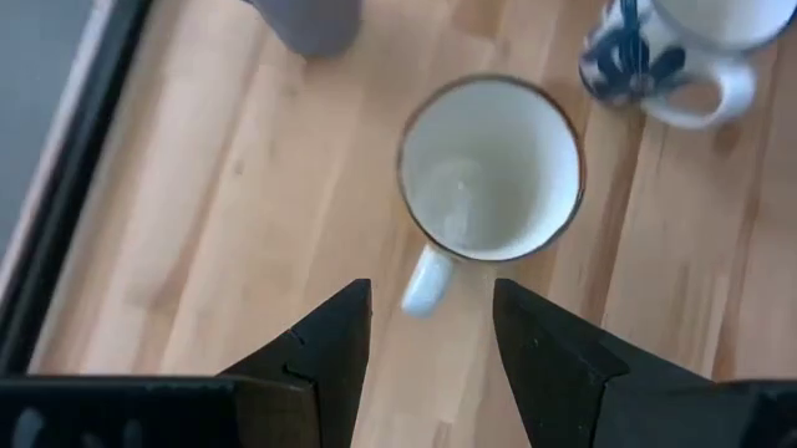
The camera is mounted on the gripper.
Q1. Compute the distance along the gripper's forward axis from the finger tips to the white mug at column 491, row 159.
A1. Roughly 11.6 centimetres.

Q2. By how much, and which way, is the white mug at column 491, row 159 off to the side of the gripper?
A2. About 3.7 centimetres to the right, I think.

